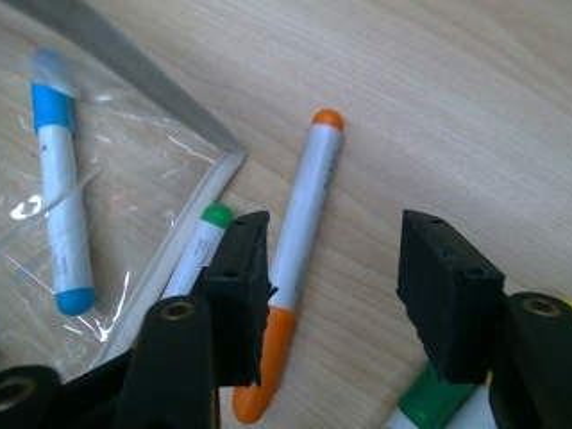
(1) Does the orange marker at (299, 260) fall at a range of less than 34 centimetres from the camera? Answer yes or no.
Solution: Yes.
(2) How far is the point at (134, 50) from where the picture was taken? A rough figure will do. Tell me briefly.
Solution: Roughly 11 centimetres.
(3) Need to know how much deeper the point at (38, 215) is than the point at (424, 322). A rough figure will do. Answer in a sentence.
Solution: I'd say 11 centimetres.
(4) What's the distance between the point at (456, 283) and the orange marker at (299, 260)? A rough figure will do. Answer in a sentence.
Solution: My estimate is 10 centimetres.
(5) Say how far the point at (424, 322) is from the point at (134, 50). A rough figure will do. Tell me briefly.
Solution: About 10 centimetres, straight-line.
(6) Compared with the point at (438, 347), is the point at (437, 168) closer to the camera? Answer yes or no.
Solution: No.
